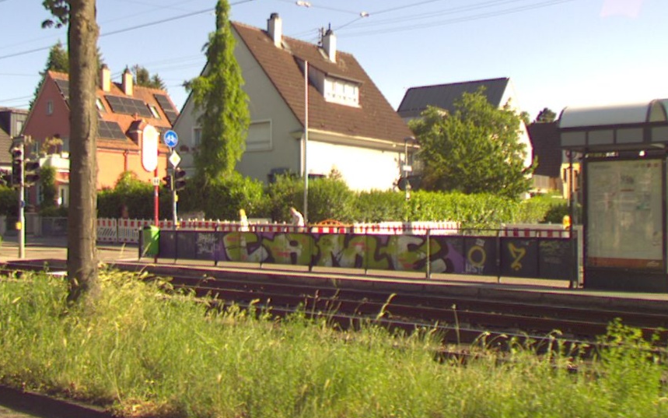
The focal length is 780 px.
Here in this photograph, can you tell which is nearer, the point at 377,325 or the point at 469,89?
the point at 377,325

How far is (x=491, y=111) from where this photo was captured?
5232cm

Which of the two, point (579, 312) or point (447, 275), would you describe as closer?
point (579, 312)

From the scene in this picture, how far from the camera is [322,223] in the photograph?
29773 millimetres

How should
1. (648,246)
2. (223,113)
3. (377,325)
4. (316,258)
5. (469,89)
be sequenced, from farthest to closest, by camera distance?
(469,89)
(223,113)
(316,258)
(648,246)
(377,325)

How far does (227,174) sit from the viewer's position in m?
31.9

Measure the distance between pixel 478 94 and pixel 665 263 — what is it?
48.8 meters

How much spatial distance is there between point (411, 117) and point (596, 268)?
1807 inches

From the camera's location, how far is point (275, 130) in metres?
38.2

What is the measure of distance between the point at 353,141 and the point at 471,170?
8985 millimetres

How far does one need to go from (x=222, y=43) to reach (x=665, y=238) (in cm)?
2311

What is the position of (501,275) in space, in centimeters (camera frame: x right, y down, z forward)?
(300, 117, 1467)

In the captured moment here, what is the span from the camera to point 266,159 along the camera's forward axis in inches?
1520

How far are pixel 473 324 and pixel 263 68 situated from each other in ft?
99.2

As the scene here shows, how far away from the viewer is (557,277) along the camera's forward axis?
1413cm

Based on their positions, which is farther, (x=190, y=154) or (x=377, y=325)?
(x=190, y=154)

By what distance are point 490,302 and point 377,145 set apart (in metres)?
29.7

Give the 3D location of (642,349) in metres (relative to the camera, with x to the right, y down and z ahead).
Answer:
(3.52, 1.56, 9.50)

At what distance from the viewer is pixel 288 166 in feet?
124

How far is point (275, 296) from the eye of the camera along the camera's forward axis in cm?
1458

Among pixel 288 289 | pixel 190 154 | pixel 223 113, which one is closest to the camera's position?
pixel 288 289

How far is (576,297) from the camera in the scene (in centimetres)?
1291

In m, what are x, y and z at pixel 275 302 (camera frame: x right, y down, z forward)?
(-1.10, 1.68, 14.39)
